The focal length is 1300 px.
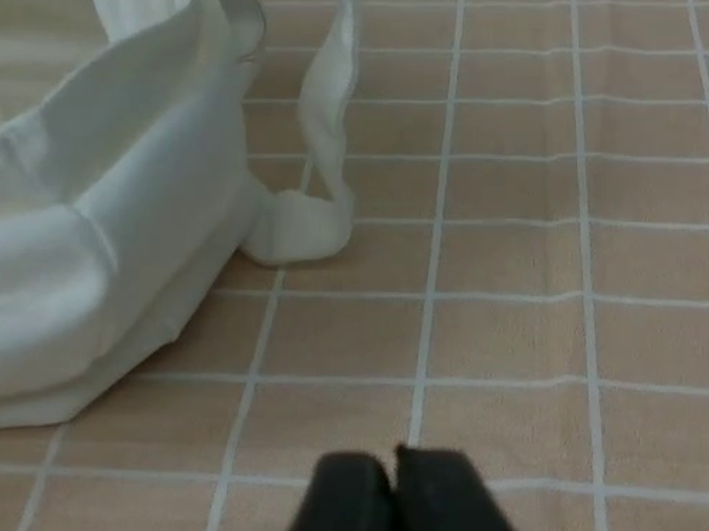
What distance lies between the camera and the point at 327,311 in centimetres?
41.2

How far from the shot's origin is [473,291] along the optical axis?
0.42 meters

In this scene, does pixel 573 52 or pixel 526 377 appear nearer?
pixel 526 377

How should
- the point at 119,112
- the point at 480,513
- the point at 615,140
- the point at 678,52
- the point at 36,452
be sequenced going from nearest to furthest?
1. the point at 480,513
2. the point at 119,112
3. the point at 36,452
4. the point at 615,140
5. the point at 678,52

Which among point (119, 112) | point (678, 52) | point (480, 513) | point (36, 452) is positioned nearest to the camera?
point (480, 513)

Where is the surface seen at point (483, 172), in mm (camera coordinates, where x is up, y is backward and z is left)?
(34, -469, -47)

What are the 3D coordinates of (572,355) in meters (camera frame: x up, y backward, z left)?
(-0.027, -0.387, -0.065)

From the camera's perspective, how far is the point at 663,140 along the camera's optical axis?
1.564ft

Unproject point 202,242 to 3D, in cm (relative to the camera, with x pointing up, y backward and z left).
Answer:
(0.7, -38.2, 4.5)

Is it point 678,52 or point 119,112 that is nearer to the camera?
point 119,112

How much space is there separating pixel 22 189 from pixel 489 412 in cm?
14.4

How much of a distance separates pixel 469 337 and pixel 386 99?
150 millimetres

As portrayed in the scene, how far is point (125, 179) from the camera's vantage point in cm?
32.8

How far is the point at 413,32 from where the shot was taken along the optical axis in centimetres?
56.1

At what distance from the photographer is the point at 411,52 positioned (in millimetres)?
546

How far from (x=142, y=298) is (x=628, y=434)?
0.451 feet

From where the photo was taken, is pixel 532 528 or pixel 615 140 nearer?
pixel 532 528

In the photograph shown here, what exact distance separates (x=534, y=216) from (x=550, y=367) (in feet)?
0.25

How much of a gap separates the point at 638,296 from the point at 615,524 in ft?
0.31

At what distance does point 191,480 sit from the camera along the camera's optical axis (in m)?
0.36

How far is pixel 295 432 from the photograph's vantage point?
1.211 feet

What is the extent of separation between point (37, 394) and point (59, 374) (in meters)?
0.02

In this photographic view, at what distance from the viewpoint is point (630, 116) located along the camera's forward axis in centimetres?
49.3
